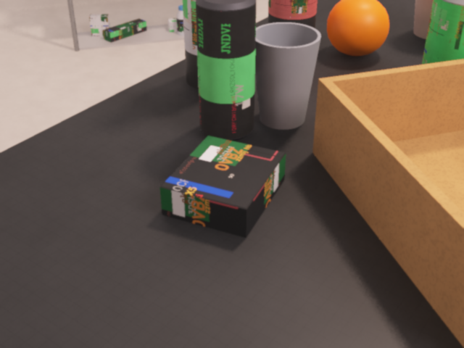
At its longest, the cup at pixel (x=285, y=72) measures roughly 10 centimetres.
The real width of the cup at pixel (x=285, y=72) is roughly 6 centimetres.
The box at pixel (x=223, y=185) has a width of 8 centimetres.
Of the box at pixel (x=223, y=185) and the cup at pixel (x=285, y=72), the one sitting further away is the cup.
